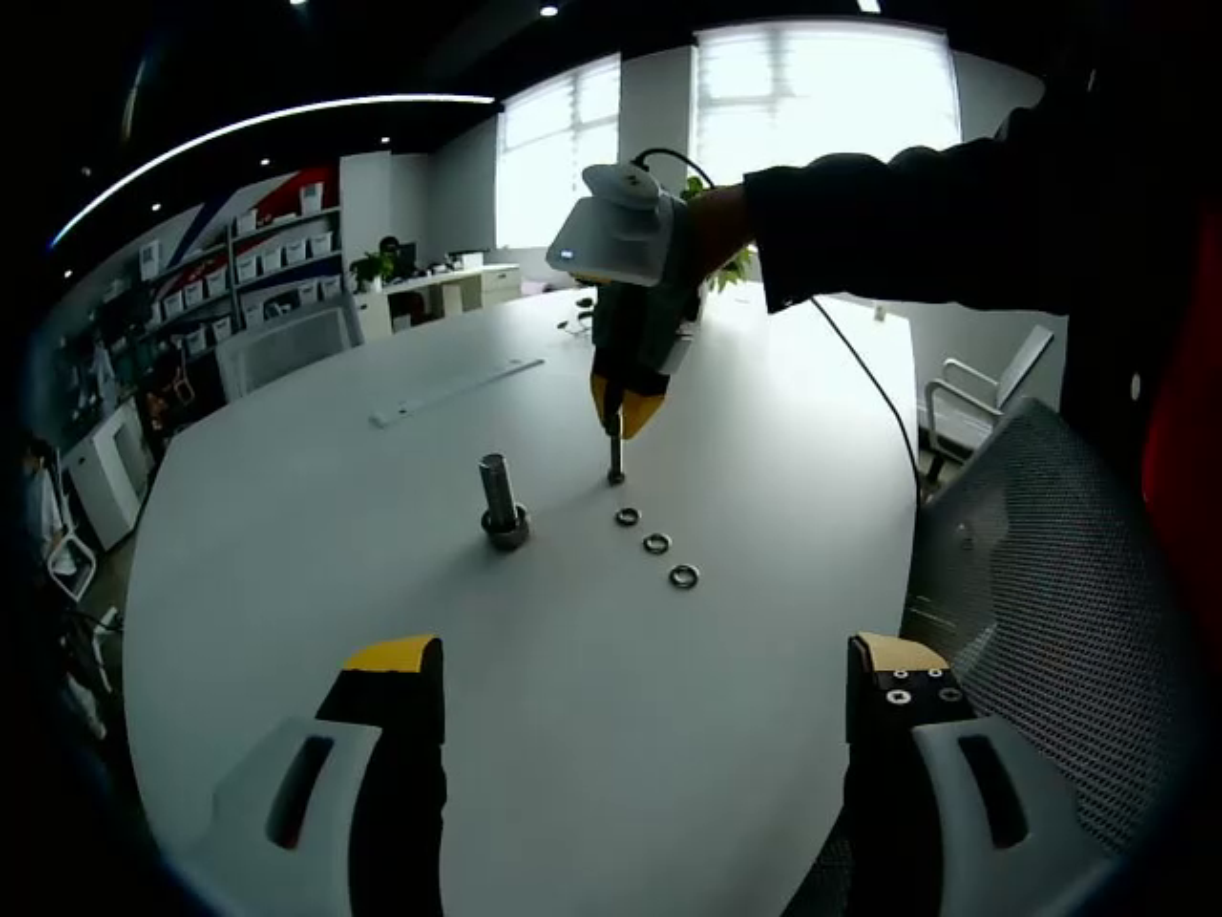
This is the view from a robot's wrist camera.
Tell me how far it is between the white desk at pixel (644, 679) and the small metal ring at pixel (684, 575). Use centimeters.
8.4 cm.
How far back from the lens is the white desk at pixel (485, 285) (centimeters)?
299.3 cm.
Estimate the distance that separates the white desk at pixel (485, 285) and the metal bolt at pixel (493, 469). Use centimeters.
332.8 cm.
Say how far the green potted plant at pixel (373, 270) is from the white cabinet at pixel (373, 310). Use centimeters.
47.6 cm.
